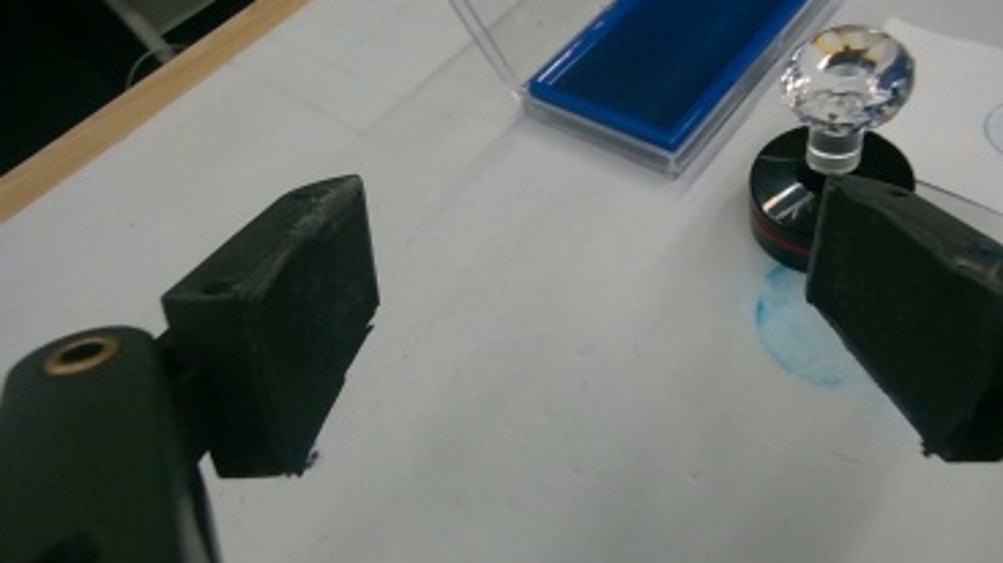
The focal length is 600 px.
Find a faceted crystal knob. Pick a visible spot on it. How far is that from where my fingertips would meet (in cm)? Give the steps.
Where the fingertips would meet: at (589, 223), depth: about 10.8 cm
Faceted crystal knob: at (845, 80), depth: about 16.1 cm
Forward = object depth - fingertip depth = 16.1 - 10.8 = 5.3 cm
Right of the fingertips: about 7.2 cm
Down from the fingertips: about -4.1 cm
Total distance = sqrt(forward^2 + right^2 + down^2) = sqrt(5.3^2 + 7.2^2 + (-4.1)^2) = 9.8 cm
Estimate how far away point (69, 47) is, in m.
1.32
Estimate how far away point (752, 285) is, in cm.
20.9
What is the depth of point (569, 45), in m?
0.29
